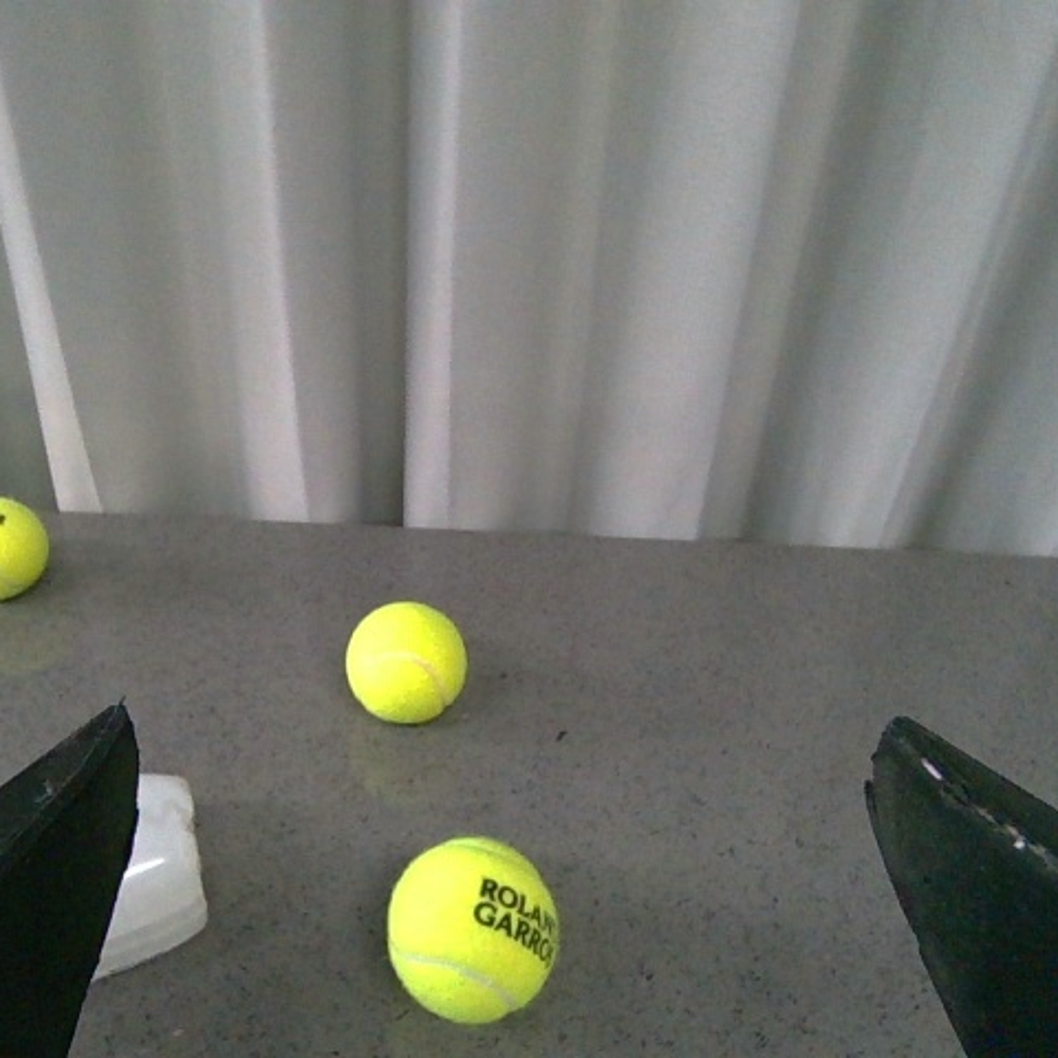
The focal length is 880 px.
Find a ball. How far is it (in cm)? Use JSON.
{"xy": [472, 920], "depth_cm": 32.4}
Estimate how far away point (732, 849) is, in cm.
42.8
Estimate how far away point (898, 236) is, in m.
0.577
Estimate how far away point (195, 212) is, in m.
0.606
